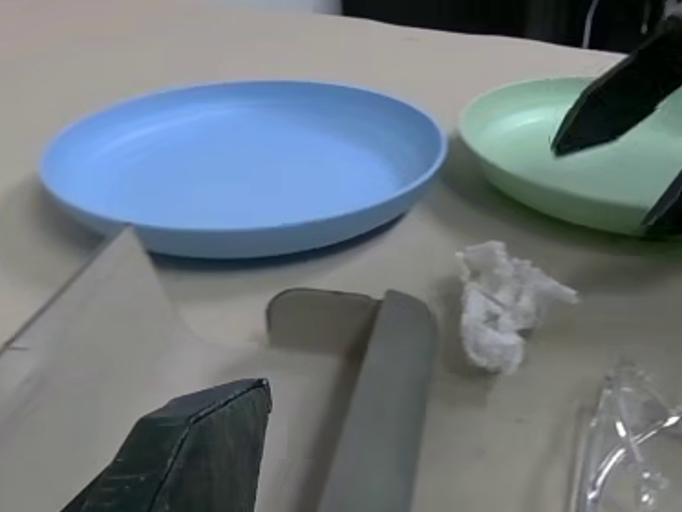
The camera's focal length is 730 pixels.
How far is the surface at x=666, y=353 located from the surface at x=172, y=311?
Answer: 15.9 cm
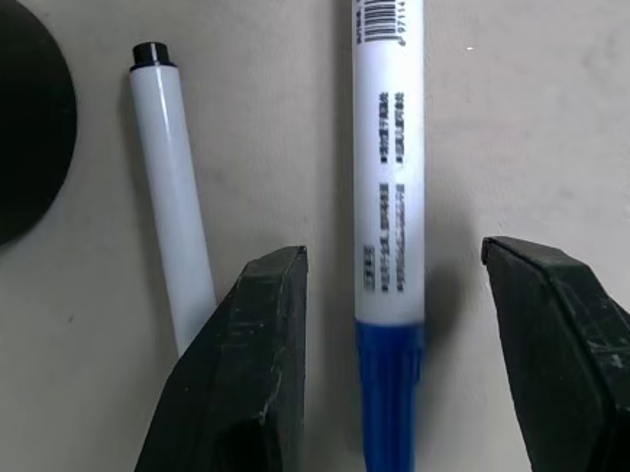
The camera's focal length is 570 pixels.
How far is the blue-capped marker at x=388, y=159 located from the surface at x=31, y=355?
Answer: 9.0 cm
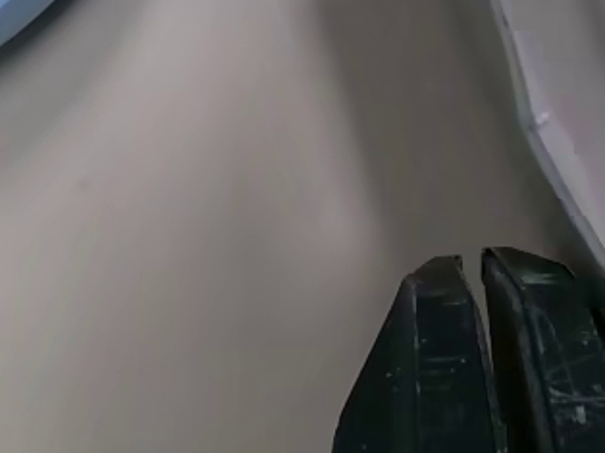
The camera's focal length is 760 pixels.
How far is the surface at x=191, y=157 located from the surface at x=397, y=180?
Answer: 4.5 cm
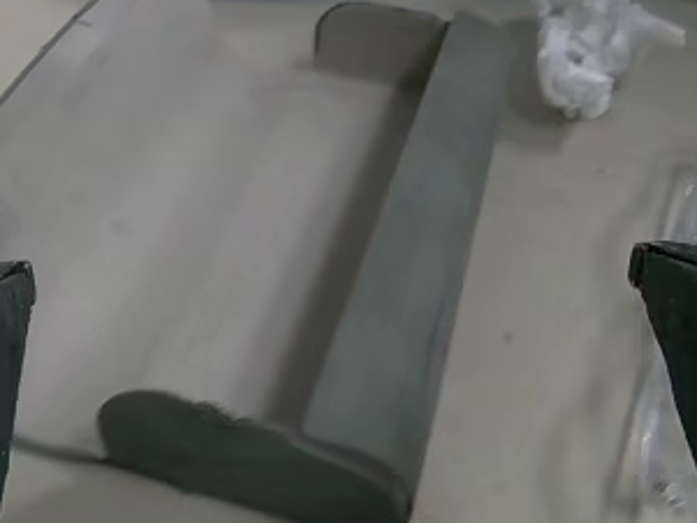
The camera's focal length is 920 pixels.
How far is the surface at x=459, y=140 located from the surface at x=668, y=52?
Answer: 10.3 cm
